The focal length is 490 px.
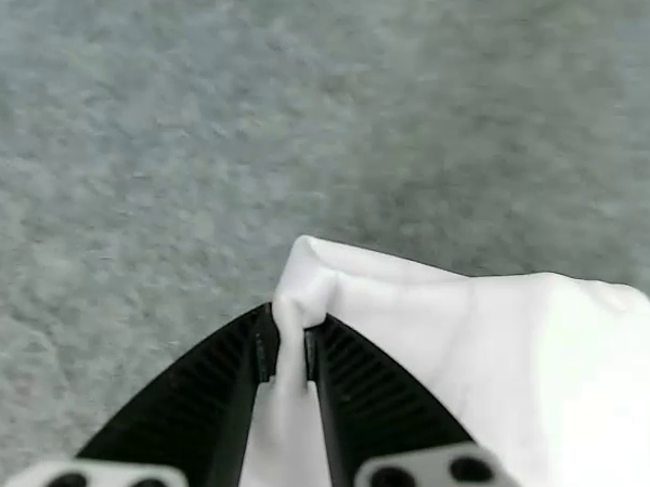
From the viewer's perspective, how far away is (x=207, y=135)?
7.30 inches

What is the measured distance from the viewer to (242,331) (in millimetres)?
117

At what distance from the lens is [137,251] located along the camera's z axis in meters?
0.18

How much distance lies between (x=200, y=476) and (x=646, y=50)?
231mm

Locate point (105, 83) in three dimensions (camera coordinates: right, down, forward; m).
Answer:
(-0.080, -0.058, 0.176)

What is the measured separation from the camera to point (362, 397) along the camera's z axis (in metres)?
0.10

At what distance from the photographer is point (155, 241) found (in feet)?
0.61

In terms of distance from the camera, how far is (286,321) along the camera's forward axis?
0.425 ft

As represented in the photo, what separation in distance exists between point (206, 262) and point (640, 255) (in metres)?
0.19

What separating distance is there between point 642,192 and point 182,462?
0.22 m

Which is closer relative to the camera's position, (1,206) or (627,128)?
(1,206)

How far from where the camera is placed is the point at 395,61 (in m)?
0.19

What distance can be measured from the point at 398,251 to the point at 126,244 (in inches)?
4.17

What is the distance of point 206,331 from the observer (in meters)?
0.19

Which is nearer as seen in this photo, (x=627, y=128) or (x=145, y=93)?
(x=145, y=93)

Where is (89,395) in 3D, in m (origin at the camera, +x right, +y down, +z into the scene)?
(-0.090, 0.058, 0.186)

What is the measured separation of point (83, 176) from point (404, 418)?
0.15 m

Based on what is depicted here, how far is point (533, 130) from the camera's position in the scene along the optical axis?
0.659ft

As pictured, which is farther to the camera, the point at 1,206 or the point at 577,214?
the point at 577,214

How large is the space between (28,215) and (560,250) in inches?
8.25

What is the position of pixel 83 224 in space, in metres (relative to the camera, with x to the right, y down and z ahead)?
(-0.089, -0.007, 0.179)
